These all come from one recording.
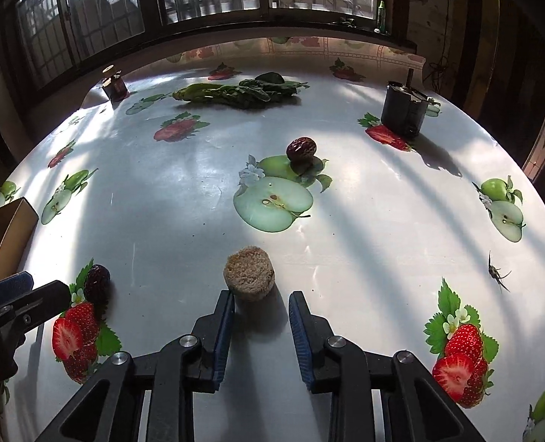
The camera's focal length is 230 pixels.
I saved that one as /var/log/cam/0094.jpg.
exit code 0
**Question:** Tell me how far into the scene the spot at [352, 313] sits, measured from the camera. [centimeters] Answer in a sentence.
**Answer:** From the lens, the spot at [352, 313] is about 12.0 cm away.

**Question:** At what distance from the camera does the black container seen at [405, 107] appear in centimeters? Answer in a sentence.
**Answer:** The distance between the lens and the black container seen at [405, 107] is 22.4 cm.

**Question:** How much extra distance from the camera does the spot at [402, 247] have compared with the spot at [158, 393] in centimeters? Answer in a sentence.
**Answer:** In this image, the spot at [402, 247] is behind the spot at [158, 393] by roughly 10.1 cm.

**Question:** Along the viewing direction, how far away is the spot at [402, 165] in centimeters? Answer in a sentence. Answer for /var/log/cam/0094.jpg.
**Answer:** The estimated depth of the spot at [402, 165] from the camera is 21.0 cm.

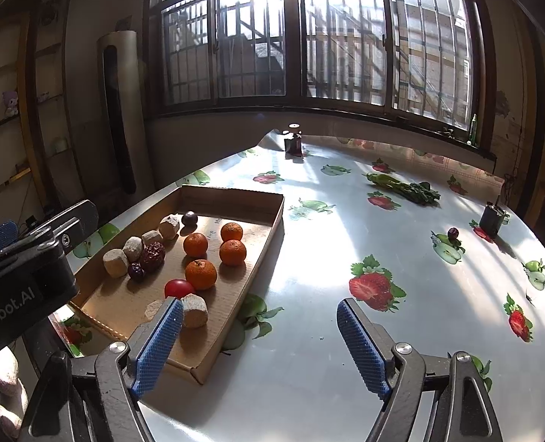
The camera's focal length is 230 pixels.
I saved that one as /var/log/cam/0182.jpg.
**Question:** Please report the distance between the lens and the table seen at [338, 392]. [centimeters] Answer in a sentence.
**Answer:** Measured from the camera, the table seen at [338, 392] is 14.8 cm away.

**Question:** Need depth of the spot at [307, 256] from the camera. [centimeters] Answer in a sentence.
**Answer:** The camera depth at the spot at [307, 256] is 30.1 cm.

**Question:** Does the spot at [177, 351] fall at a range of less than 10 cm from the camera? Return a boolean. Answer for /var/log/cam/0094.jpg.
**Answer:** true

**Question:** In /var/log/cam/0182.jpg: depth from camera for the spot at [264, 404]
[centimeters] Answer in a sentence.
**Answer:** In camera coordinates, the spot at [264, 404] has a depth of 14.1 cm.

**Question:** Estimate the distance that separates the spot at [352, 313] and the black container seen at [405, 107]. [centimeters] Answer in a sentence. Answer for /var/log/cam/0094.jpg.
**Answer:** The distance of the spot at [352, 313] from the black container seen at [405, 107] is about 24.8 cm.

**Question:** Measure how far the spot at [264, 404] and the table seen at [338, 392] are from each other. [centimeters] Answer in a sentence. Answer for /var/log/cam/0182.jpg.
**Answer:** The Euclidean distance from the spot at [264, 404] to the table seen at [338, 392] measures 6.2 cm.

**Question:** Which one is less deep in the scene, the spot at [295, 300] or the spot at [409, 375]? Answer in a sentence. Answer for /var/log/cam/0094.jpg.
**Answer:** Comparing the spot at [295, 300] and the spot at [409, 375], the smaller distance from the camera belongs to the spot at [409, 375].

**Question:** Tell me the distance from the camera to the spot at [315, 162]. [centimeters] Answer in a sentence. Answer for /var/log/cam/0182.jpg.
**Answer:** The estimated depth of the spot at [315, 162] from the camera is 65.9 cm.

